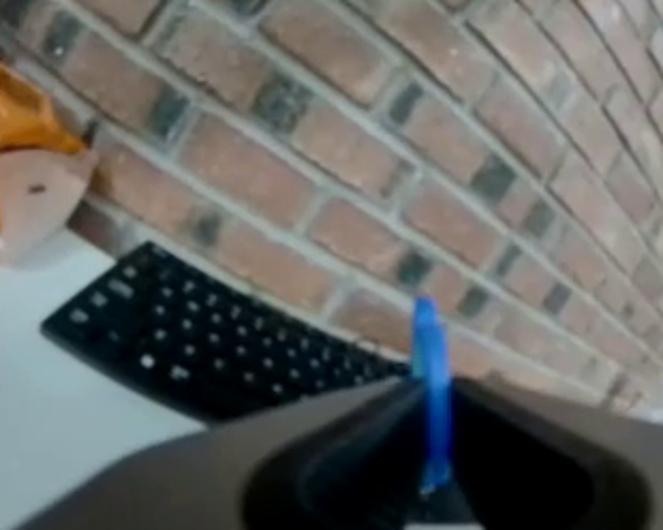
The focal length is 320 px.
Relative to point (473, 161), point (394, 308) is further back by 5.3 centimeters.
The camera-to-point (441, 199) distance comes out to 26.9 centimeters.
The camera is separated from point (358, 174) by 25.6 centimeters.
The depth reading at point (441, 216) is 27.5 centimeters.
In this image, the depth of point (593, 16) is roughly 19.5 centimeters.
